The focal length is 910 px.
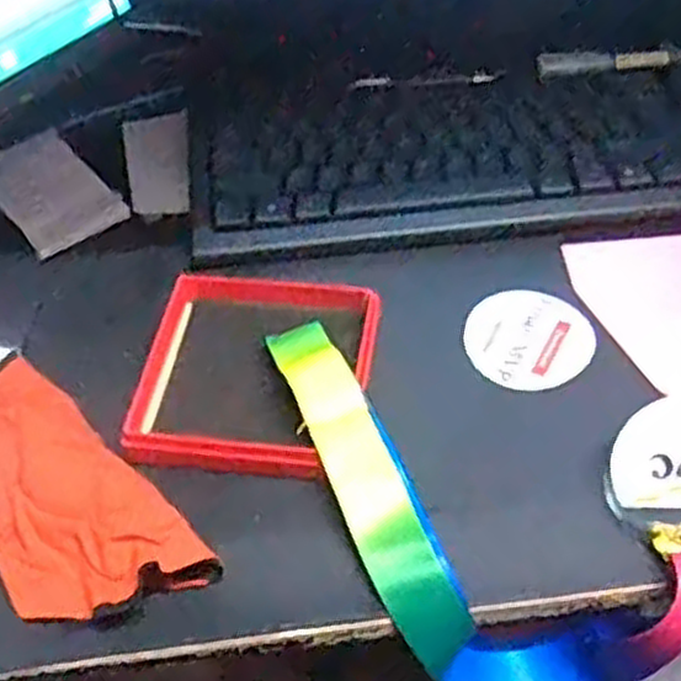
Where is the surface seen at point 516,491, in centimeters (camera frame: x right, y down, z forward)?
(8.6, 7.4, 43.3)

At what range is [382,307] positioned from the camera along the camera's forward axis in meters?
0.49

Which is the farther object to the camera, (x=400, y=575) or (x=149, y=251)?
(x=149, y=251)

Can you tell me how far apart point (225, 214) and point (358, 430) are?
183 millimetres

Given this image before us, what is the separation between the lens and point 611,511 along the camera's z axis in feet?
1.36

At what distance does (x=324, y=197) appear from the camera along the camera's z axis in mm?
545

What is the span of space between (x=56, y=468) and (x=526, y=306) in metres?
0.26

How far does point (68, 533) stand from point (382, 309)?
19.7 centimetres

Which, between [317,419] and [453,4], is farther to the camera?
[453,4]

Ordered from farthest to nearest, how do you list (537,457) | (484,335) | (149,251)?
(149,251) > (484,335) > (537,457)

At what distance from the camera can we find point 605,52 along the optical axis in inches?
23.09

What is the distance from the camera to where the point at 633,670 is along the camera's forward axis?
0.40 meters

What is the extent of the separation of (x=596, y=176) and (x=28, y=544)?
36.8 centimetres

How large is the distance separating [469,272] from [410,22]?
0.17 meters

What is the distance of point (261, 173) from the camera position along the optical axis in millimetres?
555

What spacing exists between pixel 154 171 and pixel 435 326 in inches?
9.32

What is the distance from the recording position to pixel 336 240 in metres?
0.53

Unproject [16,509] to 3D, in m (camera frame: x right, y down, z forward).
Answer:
(-0.146, 0.077, 0.411)

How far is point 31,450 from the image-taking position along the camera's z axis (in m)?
0.42

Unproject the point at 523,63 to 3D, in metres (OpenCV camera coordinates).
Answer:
(0.118, -0.176, 0.586)

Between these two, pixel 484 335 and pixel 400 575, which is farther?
pixel 484 335

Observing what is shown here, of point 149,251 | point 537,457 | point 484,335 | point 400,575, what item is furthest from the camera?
point 149,251

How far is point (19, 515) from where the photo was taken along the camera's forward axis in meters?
0.41
